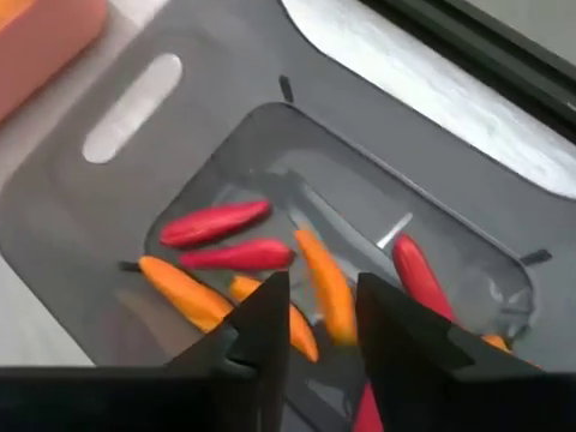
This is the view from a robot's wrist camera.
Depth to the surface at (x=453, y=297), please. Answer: 0.181 metres or so.
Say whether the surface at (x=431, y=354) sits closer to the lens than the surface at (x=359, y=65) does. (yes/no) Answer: Yes.
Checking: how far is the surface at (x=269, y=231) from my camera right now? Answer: 0.205 metres.
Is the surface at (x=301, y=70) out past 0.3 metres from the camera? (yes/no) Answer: No.
